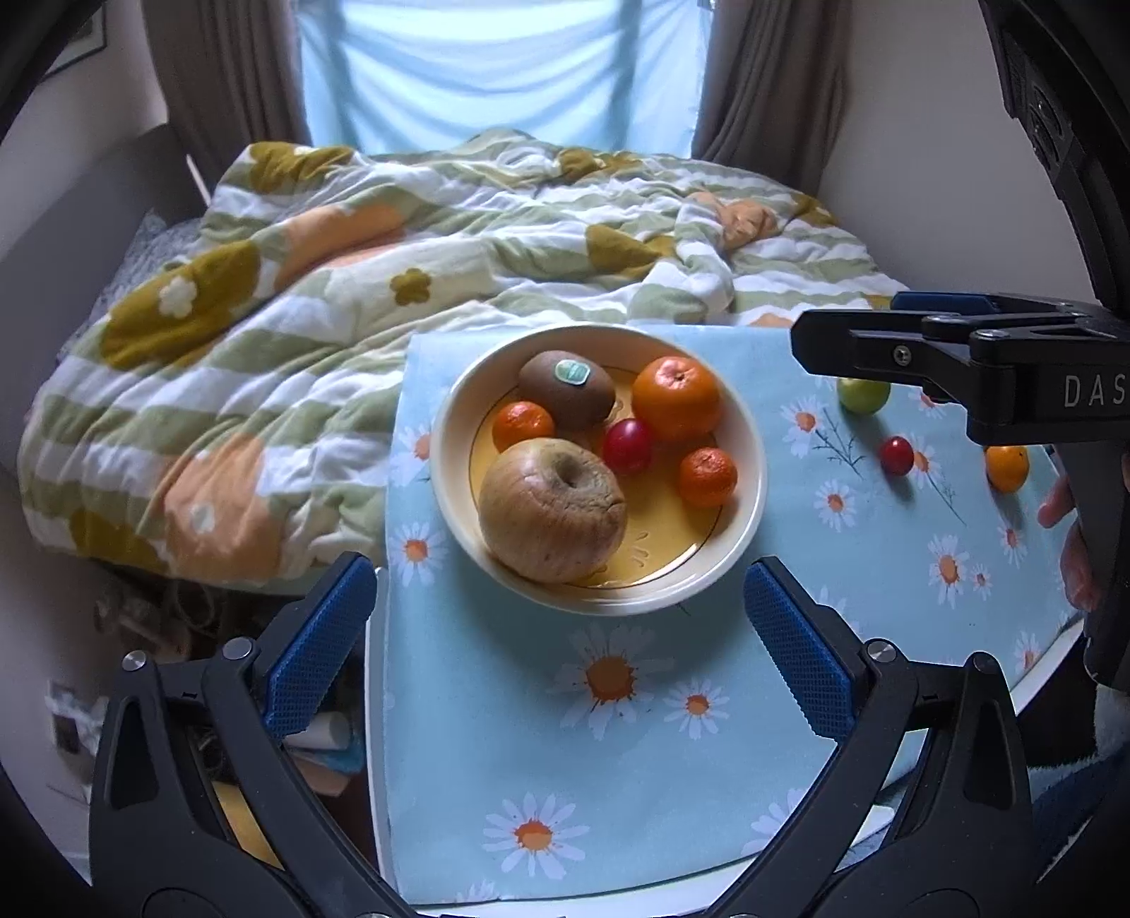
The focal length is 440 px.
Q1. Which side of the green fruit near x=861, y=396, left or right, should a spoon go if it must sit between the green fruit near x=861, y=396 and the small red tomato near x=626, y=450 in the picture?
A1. Left.

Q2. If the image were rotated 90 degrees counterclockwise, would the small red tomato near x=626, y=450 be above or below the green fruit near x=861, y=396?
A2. Below.

